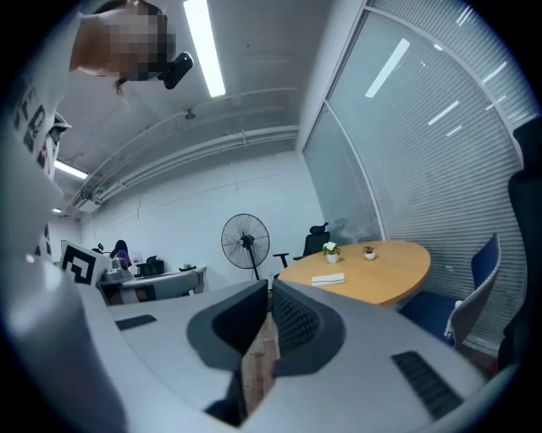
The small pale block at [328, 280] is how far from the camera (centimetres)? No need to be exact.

60 cm

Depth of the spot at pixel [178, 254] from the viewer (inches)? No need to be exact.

81 in

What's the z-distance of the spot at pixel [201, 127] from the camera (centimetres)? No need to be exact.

199 cm

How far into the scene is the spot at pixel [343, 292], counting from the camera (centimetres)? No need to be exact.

46 cm

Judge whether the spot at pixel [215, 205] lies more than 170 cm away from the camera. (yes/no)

yes

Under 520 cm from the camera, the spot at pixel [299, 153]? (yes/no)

yes

